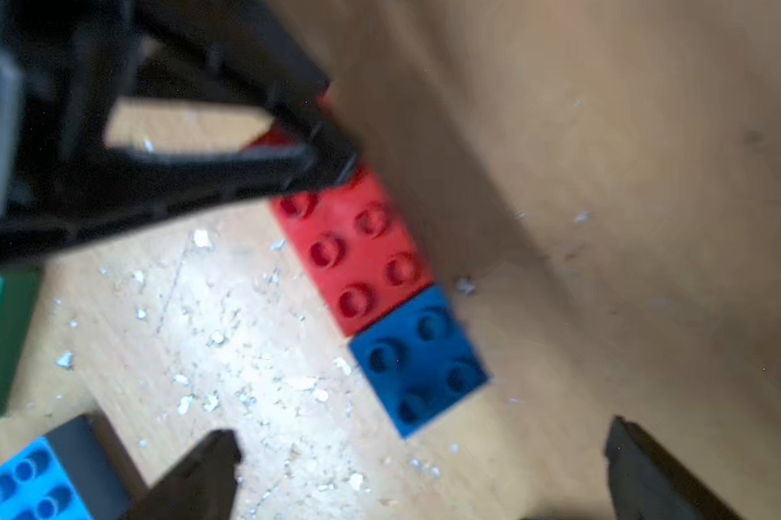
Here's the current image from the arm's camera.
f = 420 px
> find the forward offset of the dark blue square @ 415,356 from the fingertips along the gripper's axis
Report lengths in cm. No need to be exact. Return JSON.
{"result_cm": 3}
